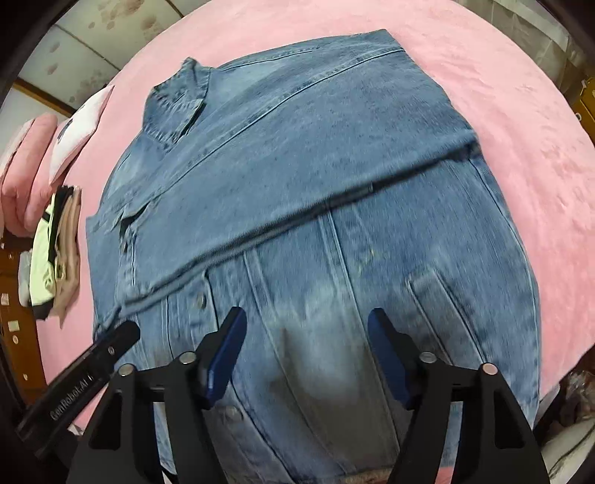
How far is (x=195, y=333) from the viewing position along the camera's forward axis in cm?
20.2

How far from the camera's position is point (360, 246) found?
173 mm

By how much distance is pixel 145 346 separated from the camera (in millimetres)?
223

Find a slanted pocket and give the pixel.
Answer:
(427, 294)

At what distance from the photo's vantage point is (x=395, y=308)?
0.155 metres

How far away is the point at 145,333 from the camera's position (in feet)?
0.743
